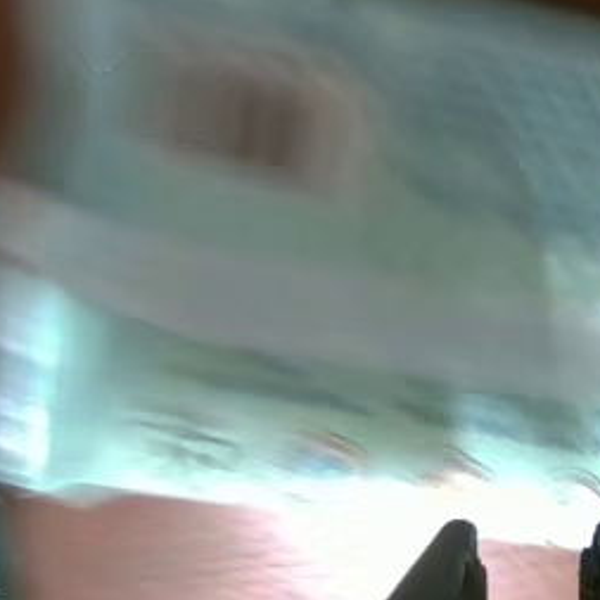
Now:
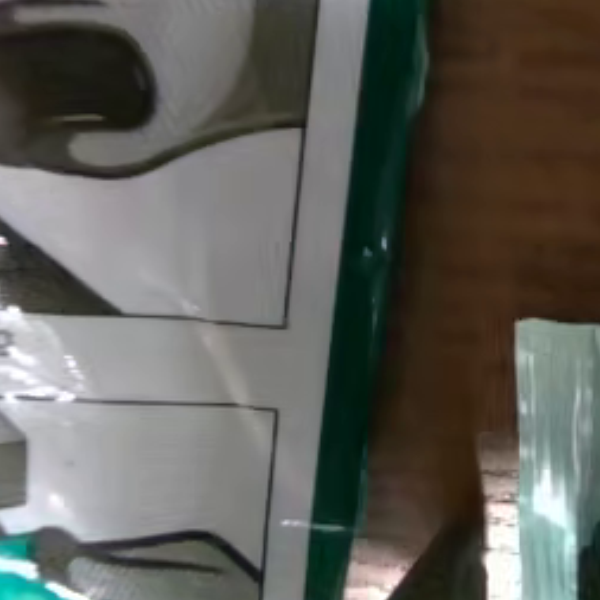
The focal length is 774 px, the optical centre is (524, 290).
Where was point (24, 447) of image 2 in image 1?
out of view
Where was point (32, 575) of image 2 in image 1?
out of view
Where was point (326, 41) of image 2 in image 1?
out of view
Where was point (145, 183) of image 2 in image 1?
out of view
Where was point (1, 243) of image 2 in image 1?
out of view
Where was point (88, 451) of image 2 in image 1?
out of view
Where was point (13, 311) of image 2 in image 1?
out of view
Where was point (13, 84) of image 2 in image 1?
out of view
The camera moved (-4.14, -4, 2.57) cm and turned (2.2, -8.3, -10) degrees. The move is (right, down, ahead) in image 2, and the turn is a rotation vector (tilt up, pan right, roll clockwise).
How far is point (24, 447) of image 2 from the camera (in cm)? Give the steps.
In image 1: out of view, so can't triangulate
Depth by eye ≈ 7.7 cm
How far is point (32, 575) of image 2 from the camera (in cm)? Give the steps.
In image 1: out of view, so can't triangulate
Depth by eye ≈ 8.0 cm
